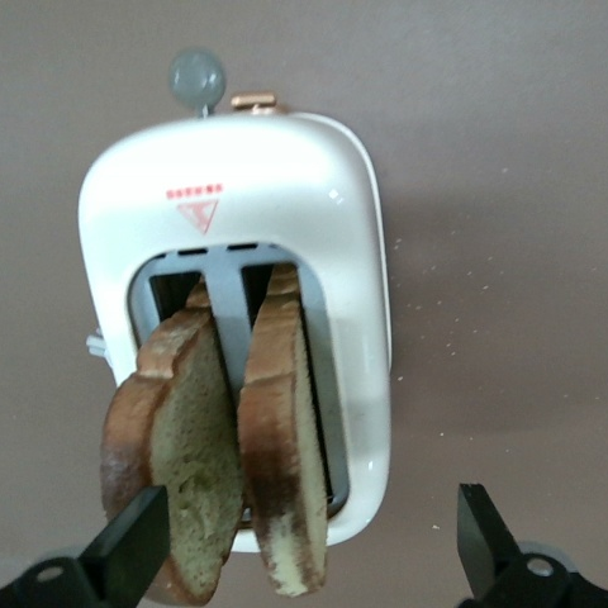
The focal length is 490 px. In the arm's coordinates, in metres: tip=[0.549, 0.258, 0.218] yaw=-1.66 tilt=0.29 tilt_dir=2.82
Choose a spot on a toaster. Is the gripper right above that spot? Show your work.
Toaster: pixel (213, 196)
Going straight down, the gripper lands at: (333, 392)
Error right in the image ≈ -0.046 m
Error up in the image ≈ 0.088 m
Image right, in the arm's axes = (cos(yaw), sin(yaw)) = (cos(-1.66), sin(-1.66)) = (-0.089, -0.996)
Image up, in the arm's axes = (-sin(yaw), cos(yaw)) = (0.996, -0.089)
Move = error right * image right + error up * image up = -0.046 * (-0.089, -0.996) + 0.088 * (0.996, -0.089) = (0.092, 0.038) m
Target = tip + move = (0.549, 0.258) + (0.092, 0.038) = (0.641, 0.296) m
Length of the move = sqrt(0.092^2 + 0.038^2) = 0.100 m
Lined up (within 0.02 m)? 0.100 >= 0.02, so no
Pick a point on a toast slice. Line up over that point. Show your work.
Toast slice: pixel (281, 455)
Going straight down, the gripper lands at: (333, 392)
Error right in the image ≈ -0.010 m
Error up in the image ≈ 0.015 m (measured parallel to the ground, though from here the point appears below the landing spot)
Image right, in the arm's axes = (cos(yaw), sin(yaw)) = (cos(-1.66), sin(-1.66)) = (-0.089, -0.996)
Image up, in the arm's axes = (-sin(yaw), cos(yaw)) = (0.996, -0.089)
Move = error right * image right + error up * image up = -0.010 * (-0.089, -0.996) + 0.015 * (0.996, -0.089) = (0.016, 0.009) m
Target = tip + move = (0.549, 0.258) + (0.016, 0.009) = (0.565, 0.267) m
Length of the move = sqrt(0.016^2 + 0.009^2) = 0.018 m
Lined up before the move (within 0.02 m)? 0.018 < 0.02, so yes
